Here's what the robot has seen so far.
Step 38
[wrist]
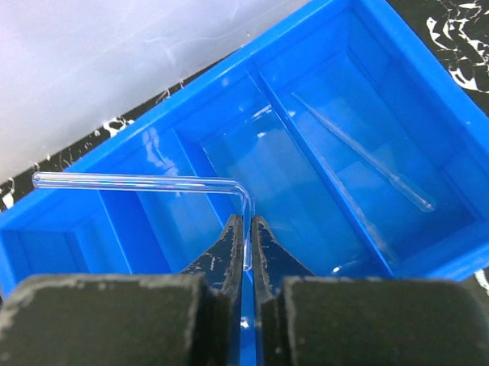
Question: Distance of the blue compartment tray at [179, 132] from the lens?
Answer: Somewhere near 10.3 in.

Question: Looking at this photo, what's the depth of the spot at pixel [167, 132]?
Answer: The camera is 10.0 in from the spot at pixel [167, 132].

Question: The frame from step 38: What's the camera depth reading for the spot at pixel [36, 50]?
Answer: The depth is 9.5 in.

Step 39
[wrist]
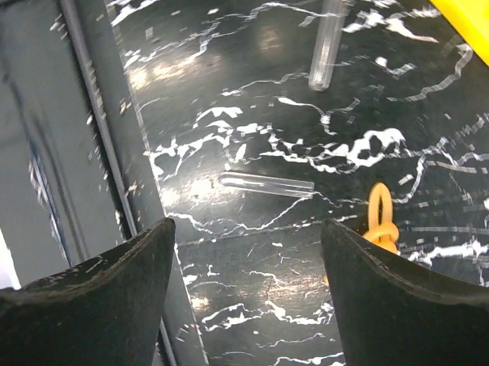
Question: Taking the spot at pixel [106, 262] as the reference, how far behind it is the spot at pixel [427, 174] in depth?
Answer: By about 5.8 in.

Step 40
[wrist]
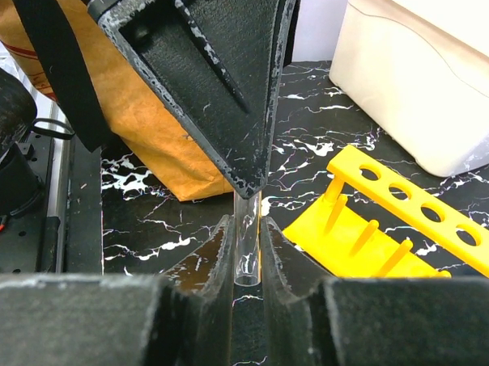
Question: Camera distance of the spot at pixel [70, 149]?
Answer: Its depth is about 15.9 in.

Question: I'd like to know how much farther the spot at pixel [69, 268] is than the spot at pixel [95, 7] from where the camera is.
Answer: by 8.2 in

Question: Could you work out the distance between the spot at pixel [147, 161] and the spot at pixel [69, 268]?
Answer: About 5.4 in.

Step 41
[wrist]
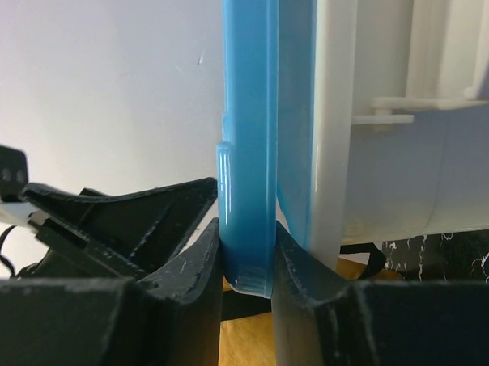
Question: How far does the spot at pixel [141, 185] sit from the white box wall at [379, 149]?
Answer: Somewhere around 18.9 in.

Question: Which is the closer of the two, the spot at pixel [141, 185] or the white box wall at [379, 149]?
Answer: the white box wall at [379, 149]

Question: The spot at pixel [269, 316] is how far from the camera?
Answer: The camera is 13.6 in from the spot at pixel [269, 316].

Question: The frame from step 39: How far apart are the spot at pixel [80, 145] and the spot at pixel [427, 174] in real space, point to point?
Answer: approx 11.3 in

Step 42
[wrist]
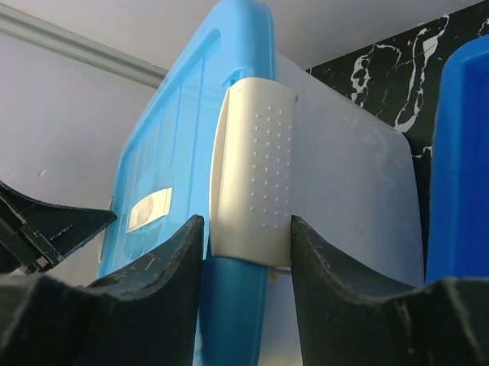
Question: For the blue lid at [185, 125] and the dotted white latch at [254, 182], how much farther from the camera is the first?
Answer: The gap is 3.2 in.

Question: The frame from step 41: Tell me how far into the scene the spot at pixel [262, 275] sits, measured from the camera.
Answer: Roughly 4.5 in.

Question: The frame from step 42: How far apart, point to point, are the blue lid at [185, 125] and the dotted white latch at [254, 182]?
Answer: I get 3.9 in.

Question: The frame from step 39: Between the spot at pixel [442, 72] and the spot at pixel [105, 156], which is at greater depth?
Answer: The spot at pixel [105, 156] lies farther out.

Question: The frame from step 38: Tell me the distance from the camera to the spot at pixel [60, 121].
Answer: I'd say 12.6 in.

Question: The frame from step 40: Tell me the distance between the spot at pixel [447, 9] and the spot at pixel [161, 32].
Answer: 14.6 in

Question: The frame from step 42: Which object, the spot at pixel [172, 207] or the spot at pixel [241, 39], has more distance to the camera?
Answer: The spot at pixel [172, 207] is further.

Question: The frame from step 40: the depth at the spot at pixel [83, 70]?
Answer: 10.7 in from the camera.

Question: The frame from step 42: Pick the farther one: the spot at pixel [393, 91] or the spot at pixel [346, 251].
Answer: The spot at pixel [393, 91], it's more distant.

